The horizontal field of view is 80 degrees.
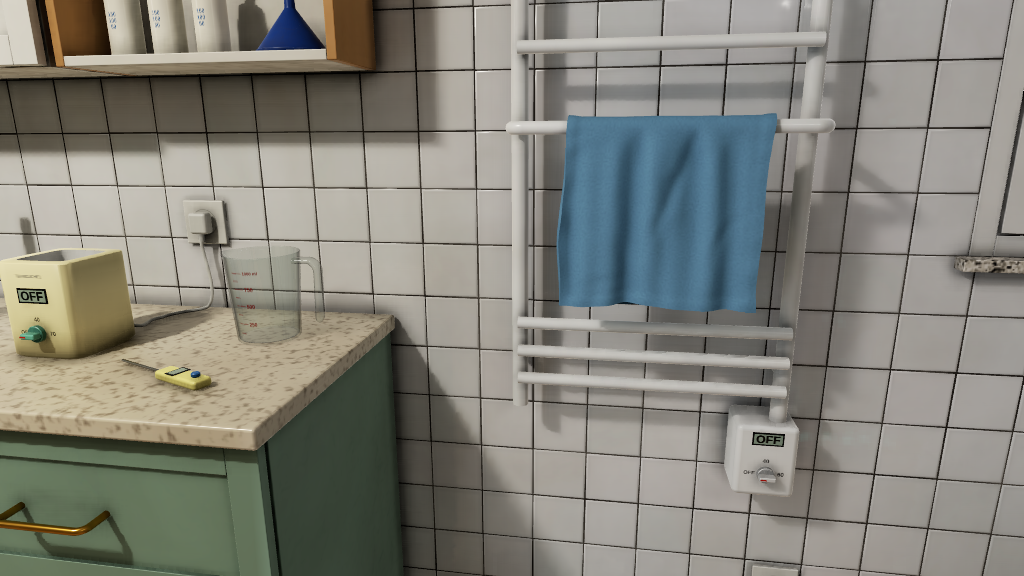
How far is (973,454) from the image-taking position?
106.3 cm

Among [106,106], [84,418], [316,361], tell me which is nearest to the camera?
[84,418]

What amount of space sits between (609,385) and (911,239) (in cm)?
54.3

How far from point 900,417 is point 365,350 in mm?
929

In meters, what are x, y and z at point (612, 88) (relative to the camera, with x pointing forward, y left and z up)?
(1.013, -0.166, 0.329)

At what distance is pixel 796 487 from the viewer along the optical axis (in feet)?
3.70

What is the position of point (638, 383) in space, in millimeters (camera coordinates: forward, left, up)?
(1031, -212, -160)

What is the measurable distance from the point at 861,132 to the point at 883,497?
648 millimetres

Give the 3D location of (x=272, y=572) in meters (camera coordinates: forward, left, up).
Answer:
(0.788, 0.307, -0.365)

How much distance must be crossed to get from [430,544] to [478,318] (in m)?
0.51

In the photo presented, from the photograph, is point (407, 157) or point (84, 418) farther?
point (407, 157)

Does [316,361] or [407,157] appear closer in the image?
[316,361]

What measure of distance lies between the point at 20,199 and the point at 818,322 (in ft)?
5.08

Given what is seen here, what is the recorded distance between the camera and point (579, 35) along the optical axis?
100.2 centimetres

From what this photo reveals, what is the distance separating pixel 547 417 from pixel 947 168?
0.78 m

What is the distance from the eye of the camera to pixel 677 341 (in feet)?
3.60

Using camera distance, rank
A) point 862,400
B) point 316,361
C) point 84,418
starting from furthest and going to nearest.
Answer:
point 862,400
point 316,361
point 84,418

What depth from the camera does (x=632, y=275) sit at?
2.998 ft

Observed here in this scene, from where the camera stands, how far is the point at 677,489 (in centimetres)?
116.7

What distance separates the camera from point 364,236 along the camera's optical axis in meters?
1.15

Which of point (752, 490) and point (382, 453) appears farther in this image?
point (382, 453)

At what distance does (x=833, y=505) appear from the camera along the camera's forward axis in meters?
1.12

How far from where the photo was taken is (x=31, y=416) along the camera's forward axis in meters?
0.76
